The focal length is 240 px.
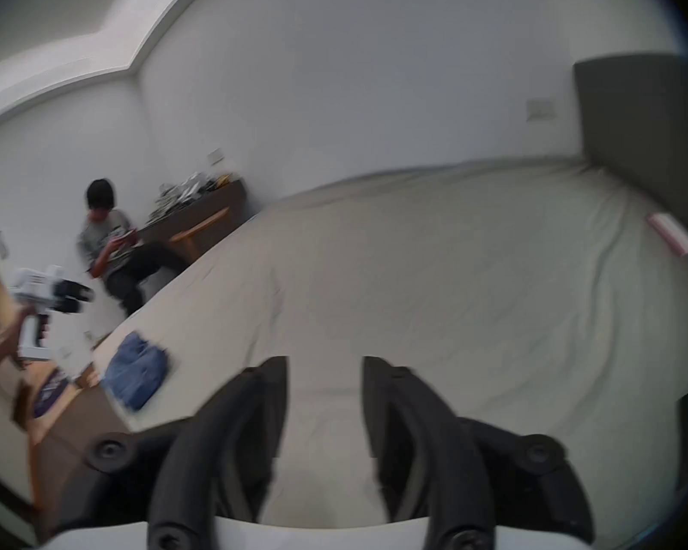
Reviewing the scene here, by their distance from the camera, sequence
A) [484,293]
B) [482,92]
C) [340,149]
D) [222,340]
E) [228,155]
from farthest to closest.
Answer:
[228,155] → [340,149] → [482,92] → [222,340] → [484,293]

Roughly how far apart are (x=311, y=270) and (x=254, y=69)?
144.1 cm

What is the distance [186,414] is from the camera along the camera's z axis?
1.137 feet

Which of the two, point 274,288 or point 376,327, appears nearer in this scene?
point 376,327

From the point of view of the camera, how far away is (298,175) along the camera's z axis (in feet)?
4.94

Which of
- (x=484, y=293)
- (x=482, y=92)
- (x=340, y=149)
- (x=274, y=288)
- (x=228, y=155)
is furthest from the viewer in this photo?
(x=228, y=155)

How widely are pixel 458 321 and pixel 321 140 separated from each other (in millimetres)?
1321

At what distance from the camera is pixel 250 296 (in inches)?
25.07

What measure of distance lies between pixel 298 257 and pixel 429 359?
20.74 inches

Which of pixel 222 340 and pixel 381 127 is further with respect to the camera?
pixel 381 127

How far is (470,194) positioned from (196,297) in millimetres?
1021

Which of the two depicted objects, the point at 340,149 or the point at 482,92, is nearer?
the point at 482,92

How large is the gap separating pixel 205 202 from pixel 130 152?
1209 mm

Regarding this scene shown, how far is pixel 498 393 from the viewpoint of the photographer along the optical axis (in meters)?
0.26

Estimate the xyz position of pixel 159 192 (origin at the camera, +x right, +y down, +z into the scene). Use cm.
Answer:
(-175.2, -76.8, 177.8)

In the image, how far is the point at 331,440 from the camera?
277mm

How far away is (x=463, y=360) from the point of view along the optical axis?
321 mm

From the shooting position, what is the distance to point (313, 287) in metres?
0.59

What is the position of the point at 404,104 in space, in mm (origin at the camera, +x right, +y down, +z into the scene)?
(337, -877, 1036)

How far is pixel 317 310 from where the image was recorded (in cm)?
51.2

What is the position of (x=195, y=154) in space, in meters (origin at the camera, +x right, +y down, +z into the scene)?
(-1.260, -1.024, 1.651)

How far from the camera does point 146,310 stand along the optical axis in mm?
775

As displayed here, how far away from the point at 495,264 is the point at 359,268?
320 mm
